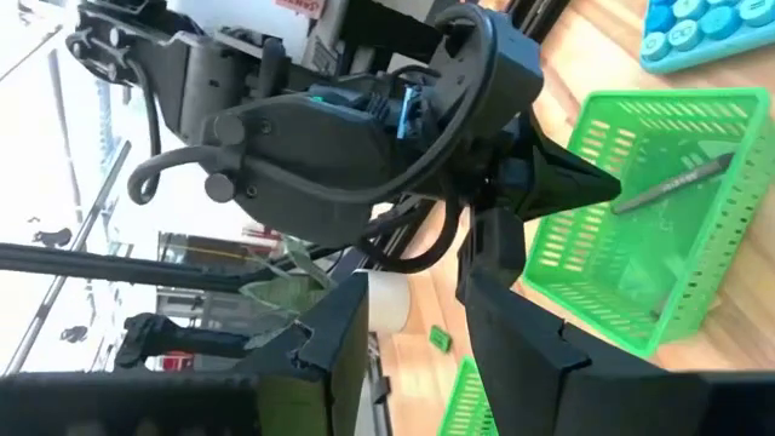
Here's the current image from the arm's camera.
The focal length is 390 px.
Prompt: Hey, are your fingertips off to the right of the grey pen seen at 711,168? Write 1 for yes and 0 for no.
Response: 0

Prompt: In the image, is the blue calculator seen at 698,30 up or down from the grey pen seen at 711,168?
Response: Up

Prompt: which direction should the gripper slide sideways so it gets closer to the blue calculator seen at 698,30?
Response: Right

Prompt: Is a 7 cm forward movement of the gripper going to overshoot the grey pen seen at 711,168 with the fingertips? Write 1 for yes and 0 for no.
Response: 0

